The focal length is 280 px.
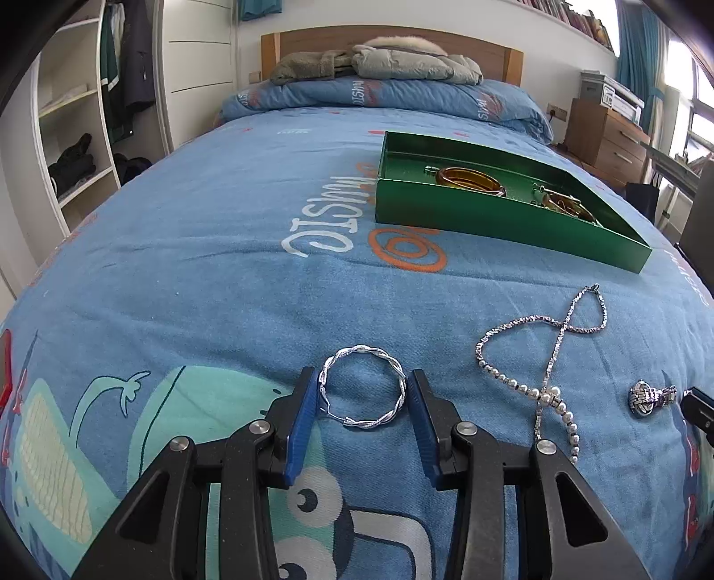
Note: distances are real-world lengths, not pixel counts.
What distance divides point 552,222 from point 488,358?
0.140m

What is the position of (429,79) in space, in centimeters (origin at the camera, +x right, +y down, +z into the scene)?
(28.5, -97.2, 87.0)

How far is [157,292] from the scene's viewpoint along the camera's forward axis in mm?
151

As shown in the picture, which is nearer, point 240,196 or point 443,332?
point 443,332

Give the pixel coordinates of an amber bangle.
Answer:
(469,181)

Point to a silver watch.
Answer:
(645, 397)

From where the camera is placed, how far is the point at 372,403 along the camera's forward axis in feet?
0.361

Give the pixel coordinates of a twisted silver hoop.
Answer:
(371, 424)

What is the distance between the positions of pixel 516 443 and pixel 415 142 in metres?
0.372

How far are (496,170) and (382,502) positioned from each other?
0.411 meters

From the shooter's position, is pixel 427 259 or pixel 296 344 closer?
pixel 296 344

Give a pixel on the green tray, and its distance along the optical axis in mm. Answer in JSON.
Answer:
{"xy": [491, 223], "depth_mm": 187}

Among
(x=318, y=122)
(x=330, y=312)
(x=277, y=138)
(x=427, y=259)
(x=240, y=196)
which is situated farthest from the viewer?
(x=318, y=122)

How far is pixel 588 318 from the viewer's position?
0.449 ft

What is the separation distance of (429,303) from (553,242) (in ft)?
0.457

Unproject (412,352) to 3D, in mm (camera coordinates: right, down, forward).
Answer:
(23, 23, 126)

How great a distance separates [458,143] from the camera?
1.061ft

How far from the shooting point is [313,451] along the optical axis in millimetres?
95

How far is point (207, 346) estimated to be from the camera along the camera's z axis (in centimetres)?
12.5

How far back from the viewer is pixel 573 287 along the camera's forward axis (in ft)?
0.515

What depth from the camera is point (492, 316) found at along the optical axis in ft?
0.458
